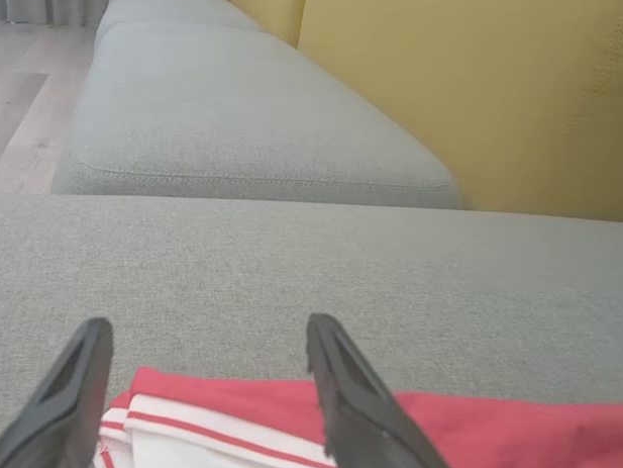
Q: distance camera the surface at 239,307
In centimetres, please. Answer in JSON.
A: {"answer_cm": 30.7}
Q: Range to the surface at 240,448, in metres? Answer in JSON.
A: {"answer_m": 0.203}
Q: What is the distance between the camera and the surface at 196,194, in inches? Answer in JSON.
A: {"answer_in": 24.0}
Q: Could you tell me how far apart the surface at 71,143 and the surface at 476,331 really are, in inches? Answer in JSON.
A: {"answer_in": 22.1}
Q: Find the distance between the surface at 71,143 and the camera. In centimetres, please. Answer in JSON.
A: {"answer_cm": 64.1}
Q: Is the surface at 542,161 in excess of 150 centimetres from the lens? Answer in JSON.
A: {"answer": false}
